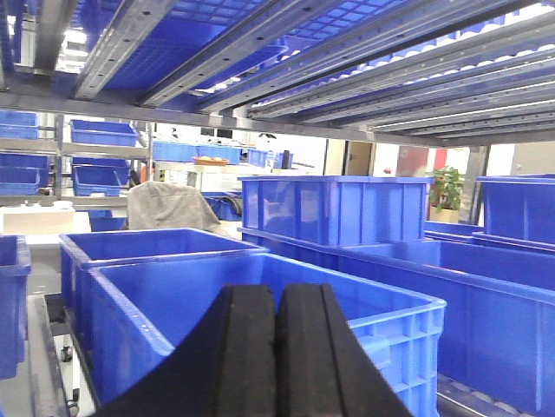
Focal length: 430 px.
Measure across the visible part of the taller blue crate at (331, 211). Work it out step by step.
Physical size ≈ 47.7 cm
Edges: (244, 211), (425, 211)
Size in the image = 425 - 244 = 181 px
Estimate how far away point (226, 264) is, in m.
0.744
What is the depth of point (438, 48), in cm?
67.9
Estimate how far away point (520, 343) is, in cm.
57.6
